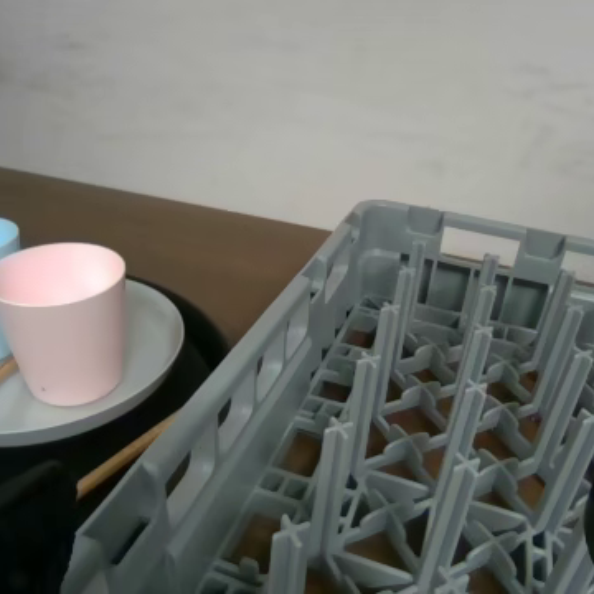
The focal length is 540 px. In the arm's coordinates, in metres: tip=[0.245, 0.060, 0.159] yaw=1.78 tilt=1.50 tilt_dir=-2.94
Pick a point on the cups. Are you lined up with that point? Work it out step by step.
Cups: pixel (53, 314)
Spot straight below the gripper: below the image
Gap right in the image ≈ -0.142 m
Gap up in the image ≈ 0.177 m
Image right, in the arm's axes = (cos(yaw), sin(yaw)) = (cos(1.78), sin(1.78)) = (-0.208, 0.978)
Image up, in the arm's axes = (-sin(yaw), cos(yaw)) = (-0.978, -0.208)
Move = gap right * image right + gap up * image up = -0.142 * (-0.208, 0.978) + 0.177 * (-0.978, -0.208) = (-0.144, -0.176) m
Goal = tip + move = (0.245, 0.060) + (-0.144, -0.176) = (0.101, -0.116) m
Length of the move = sqrt((-0.144)^2 + (-0.176)^2) = 0.227 m
Lined up (within 0.02 m)? 0.227 >= 0.02, so no
